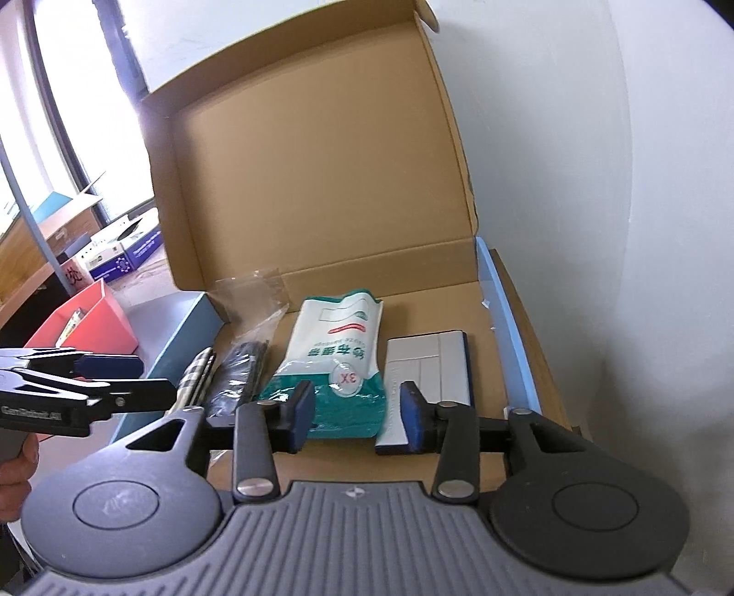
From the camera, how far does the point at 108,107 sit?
113.0 cm

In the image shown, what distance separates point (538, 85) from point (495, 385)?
30.9 cm

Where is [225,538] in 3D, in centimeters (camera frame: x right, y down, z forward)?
(-2.1, 3.6, 4.1)

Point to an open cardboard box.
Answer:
[312, 184]

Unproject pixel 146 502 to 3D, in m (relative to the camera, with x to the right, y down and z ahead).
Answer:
(-0.038, 0.034, 0.044)

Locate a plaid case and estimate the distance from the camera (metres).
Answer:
(195, 374), 0.288 metres

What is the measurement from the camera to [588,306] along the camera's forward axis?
16.79 inches

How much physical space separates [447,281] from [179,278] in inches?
11.60

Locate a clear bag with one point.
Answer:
[241, 372]

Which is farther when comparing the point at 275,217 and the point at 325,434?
the point at 275,217

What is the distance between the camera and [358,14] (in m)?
0.237

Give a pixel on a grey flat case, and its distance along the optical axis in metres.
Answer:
[429,367], 0.256 metres

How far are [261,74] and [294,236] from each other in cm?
18.8

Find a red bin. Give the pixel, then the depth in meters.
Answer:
(87, 326), 0.314 meters

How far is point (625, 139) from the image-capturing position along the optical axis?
0.276m

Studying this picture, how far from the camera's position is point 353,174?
1.036 ft

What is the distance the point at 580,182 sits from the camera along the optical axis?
1.067 ft

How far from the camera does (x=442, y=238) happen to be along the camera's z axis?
0.320 meters

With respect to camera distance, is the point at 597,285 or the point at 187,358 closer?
the point at 187,358

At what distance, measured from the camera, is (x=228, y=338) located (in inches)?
15.20

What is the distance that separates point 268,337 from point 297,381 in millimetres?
93

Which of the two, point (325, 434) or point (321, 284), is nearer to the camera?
point (325, 434)
